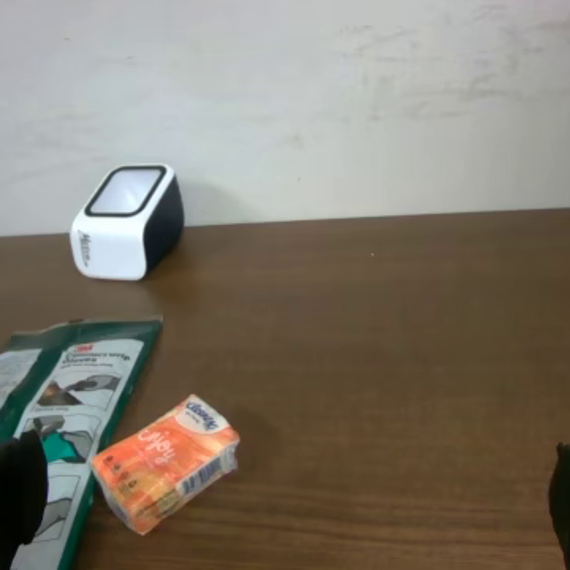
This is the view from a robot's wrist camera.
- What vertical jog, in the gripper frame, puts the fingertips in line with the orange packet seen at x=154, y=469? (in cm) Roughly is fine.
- down by 14 cm
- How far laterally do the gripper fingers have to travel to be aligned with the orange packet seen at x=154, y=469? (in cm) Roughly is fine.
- left by 7 cm
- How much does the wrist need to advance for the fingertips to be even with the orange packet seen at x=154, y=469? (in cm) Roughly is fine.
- 14 cm
